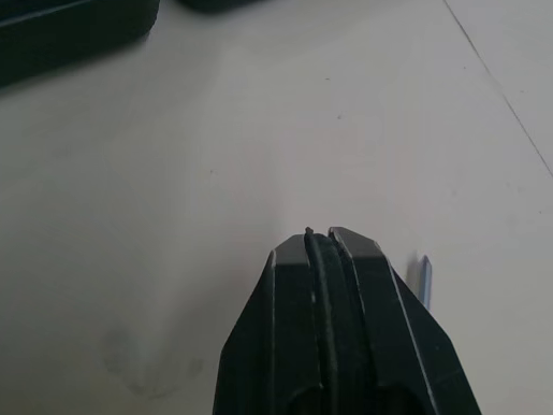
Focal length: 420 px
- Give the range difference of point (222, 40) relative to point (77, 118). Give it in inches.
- Depth difference is 1.0 inches.
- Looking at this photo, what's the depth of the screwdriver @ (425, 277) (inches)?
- Roughly 5.6 inches from the viewpoint.
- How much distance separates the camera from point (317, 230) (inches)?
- Point (317, 230) sits about 5.4 inches away.
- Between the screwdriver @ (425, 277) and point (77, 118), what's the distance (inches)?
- It's about 4.8 inches.
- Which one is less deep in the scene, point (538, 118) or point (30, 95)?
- Should be point (30, 95).
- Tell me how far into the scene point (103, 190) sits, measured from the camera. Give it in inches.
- Depth: 4.8 inches.
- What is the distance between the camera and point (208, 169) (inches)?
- Somewhere near 5.3 inches.
